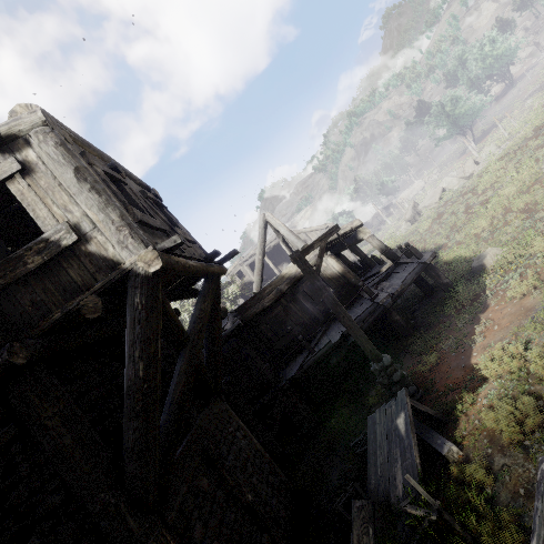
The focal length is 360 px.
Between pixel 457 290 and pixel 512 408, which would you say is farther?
pixel 457 290

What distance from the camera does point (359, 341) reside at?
9.26 metres

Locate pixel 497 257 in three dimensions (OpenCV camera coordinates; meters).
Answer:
(7.84, -0.54, 11.87)

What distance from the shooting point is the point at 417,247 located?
73.9 feet

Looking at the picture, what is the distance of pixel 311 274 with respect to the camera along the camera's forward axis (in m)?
9.34

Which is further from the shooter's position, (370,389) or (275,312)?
(275,312)

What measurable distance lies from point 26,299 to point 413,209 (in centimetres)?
3887

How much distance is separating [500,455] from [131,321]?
584 cm

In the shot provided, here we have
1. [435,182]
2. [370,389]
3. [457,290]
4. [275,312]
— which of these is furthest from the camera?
[435,182]

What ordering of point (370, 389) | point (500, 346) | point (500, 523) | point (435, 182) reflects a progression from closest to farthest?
point (500, 523)
point (500, 346)
point (370, 389)
point (435, 182)

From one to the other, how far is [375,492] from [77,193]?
7.09m

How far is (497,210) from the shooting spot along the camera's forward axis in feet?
51.9

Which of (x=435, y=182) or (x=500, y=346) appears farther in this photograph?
(x=435, y=182)

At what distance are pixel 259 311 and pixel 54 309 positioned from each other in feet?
35.0

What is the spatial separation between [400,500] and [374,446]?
4.66 feet

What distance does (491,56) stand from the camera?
7104 centimetres

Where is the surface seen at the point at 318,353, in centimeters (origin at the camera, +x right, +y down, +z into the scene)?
(169, 286, 1290)

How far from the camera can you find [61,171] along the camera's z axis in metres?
5.03

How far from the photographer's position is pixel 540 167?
15.7m

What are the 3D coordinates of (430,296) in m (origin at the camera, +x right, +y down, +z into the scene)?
(6.80, 1.03, 14.97)

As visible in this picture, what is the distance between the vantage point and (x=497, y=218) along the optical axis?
51.6 ft

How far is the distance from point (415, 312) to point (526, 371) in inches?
344

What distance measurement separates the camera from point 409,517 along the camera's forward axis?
16.9 feet
